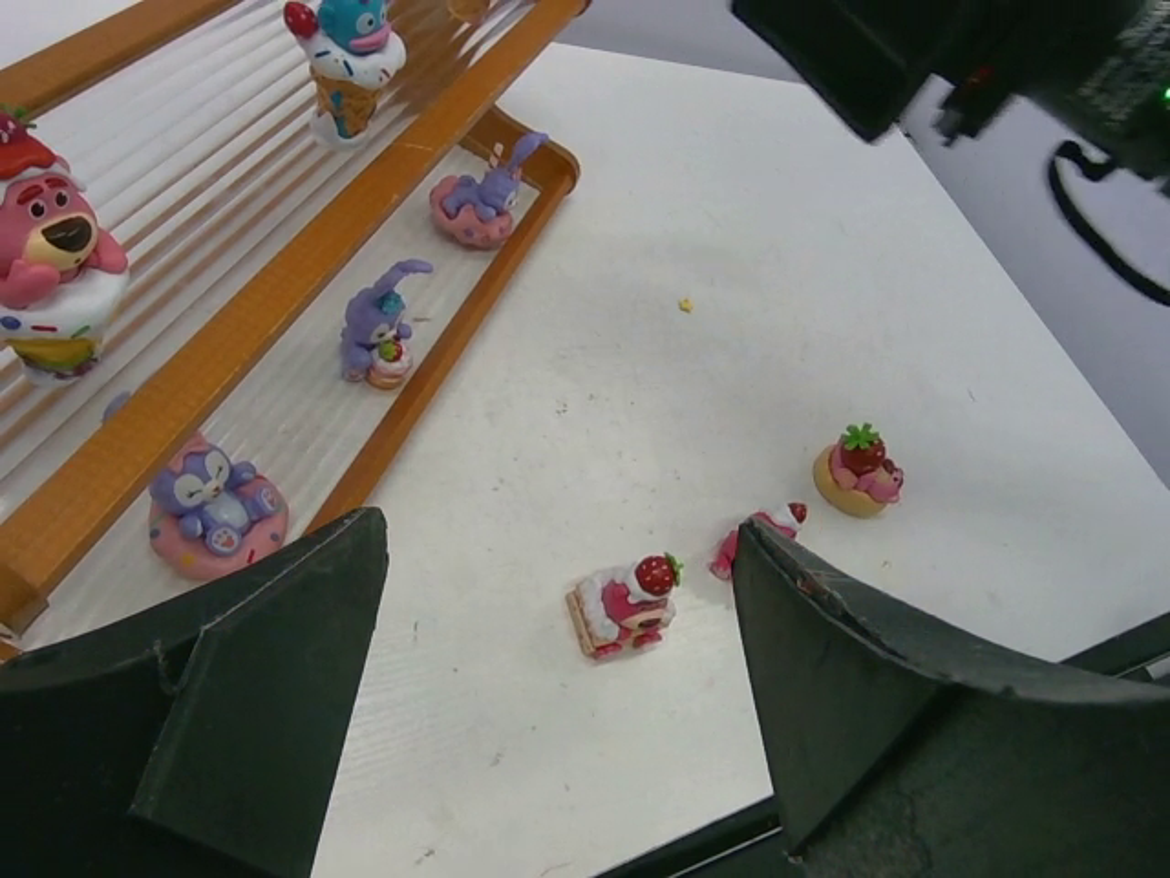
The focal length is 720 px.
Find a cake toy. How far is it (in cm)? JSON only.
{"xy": [860, 480], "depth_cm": 52.0}
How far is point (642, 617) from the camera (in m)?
0.382
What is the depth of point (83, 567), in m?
0.334
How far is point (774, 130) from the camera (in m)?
0.809
